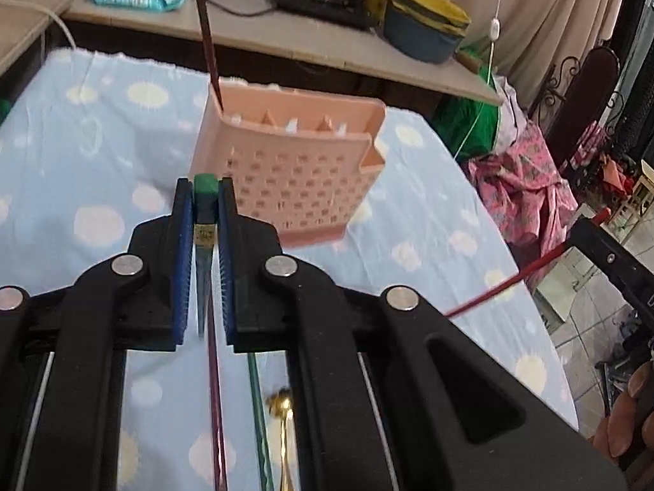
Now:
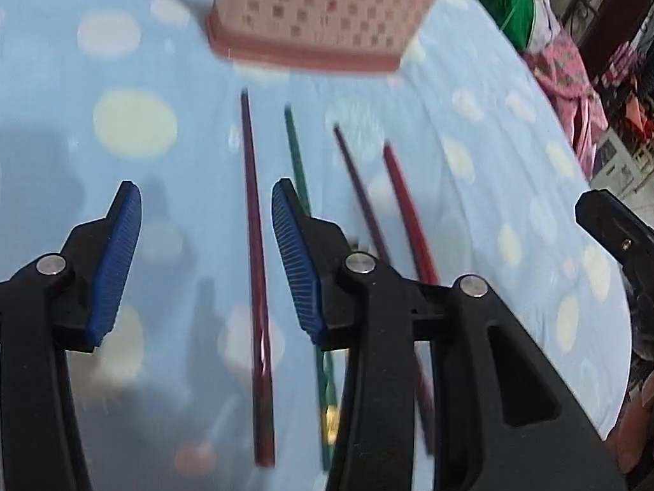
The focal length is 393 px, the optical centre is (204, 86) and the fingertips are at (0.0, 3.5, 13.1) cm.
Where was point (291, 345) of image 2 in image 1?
[240, 456]
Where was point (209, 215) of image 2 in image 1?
[180, 373]
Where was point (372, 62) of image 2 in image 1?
[319, 235]
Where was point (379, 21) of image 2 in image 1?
[323, 208]
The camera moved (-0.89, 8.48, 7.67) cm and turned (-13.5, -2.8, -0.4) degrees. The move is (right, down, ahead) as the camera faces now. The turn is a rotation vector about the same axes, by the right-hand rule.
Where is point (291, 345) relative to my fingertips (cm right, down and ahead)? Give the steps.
In image 1: (240, 456)
Lens distortion: significant, but it mostly cancels in the depth
With the camera's turn undone = (240, 456) rotated by (13.5, 2.8, 0.4) degrees = (250, 312)
Disparity in x = 250 − 291 = -41 px
Pixels from centre = 250 − 204 = 46 px
Depth = (focal length × move right − pixels from centre × move ahead) / disparity = (393 × (-0.89) − 46 × 7.67) / (-41) = (-349.77 − 352.82) / (-41) = -702.59 / (-41) = 17.1 cm
Right of the camera ≈ 4.6 cm
Down from the camera ≈ 13.7 cm
From the fingertips = (right, down, depth) − fingertips = (4.6, 13.7, 17.1) − (0.0, 3.5, 13.1) = (4.6, 10.2, 4.0) cm
Between the fingers? no
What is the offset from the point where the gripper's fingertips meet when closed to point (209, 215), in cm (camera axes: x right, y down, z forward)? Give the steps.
In image 1: (180, 373)
Lens distortion: too large to triangulate
Depth ≈ 20.9 cm
Right of the camera ≈ 0.3 cm
Down from the camera ≈ 7.2 cm
From the fingertips = (right, down, depth) − fingertips = (0.3, 7.2, 20.9) − (0.0, 3.5, 13.1) = (0.3, 3.7, 7.8) cm
Between the fingers? no
